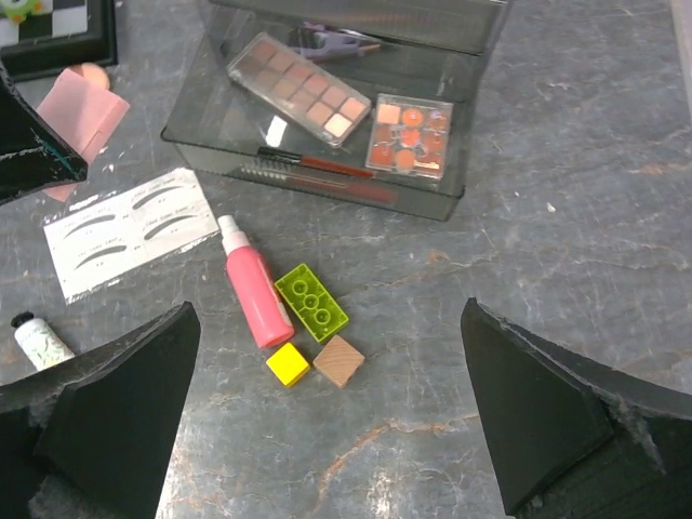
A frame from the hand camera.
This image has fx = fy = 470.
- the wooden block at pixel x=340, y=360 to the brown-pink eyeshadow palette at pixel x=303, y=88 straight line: 243mm
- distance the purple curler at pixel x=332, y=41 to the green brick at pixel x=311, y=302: 232mm
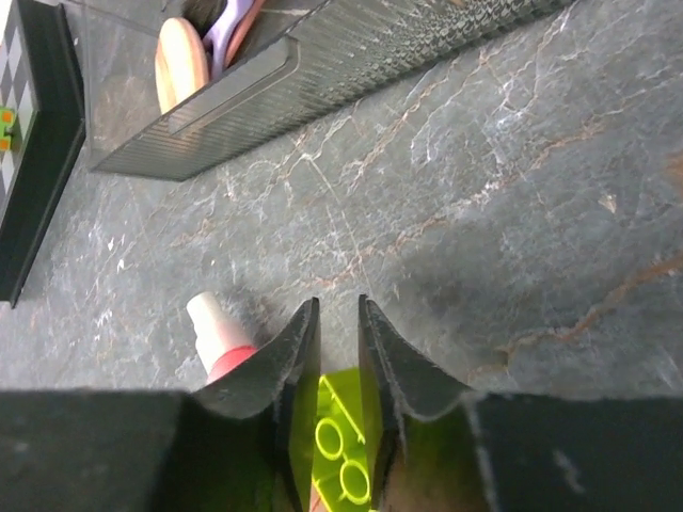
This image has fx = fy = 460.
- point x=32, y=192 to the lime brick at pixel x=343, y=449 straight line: 406mm
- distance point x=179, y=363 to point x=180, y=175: 109mm
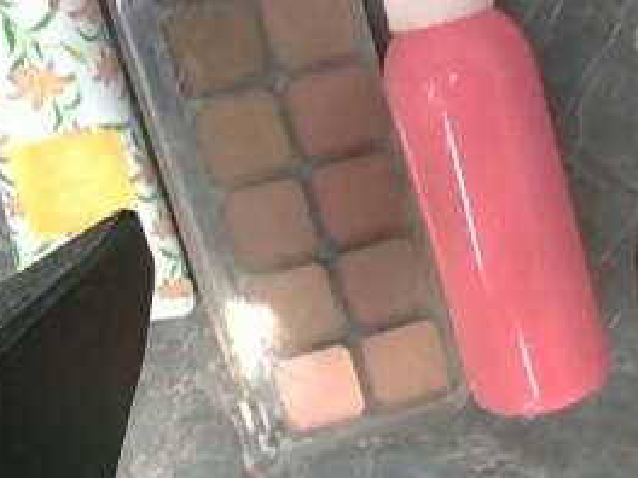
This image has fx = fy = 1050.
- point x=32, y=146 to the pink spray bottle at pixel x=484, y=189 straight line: 96mm
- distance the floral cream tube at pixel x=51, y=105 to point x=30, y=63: 10mm
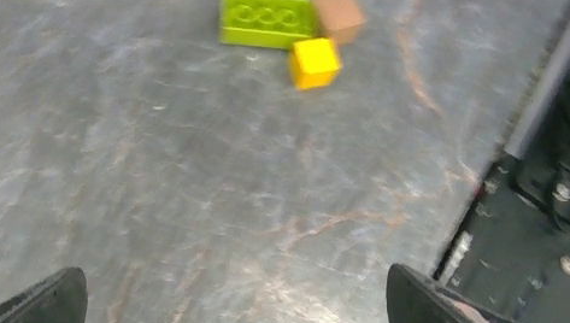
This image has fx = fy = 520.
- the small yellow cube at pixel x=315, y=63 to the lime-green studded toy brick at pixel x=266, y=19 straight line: 51mm
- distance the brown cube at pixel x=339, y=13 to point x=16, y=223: 266mm
